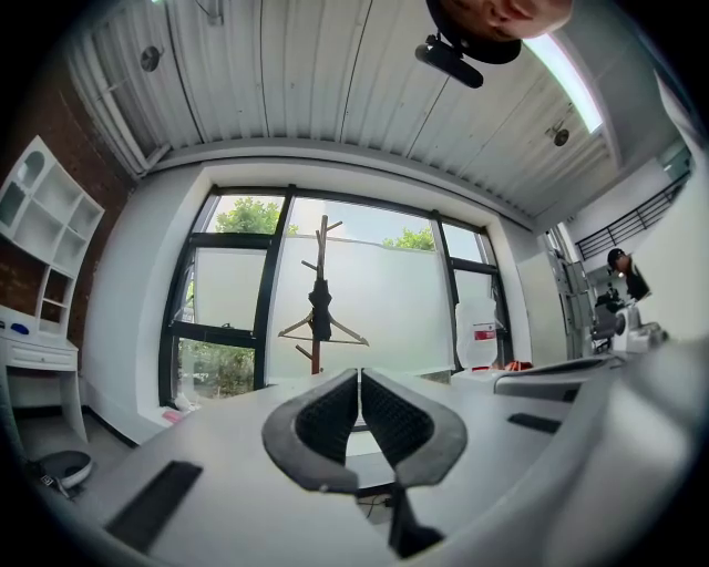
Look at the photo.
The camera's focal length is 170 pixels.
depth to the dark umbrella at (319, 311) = 25.2 inches
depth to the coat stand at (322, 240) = 31.4 inches
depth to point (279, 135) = 49.0 inches
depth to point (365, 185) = 62.1 inches
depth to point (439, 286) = 63.2 inches
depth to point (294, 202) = 61.7 inches
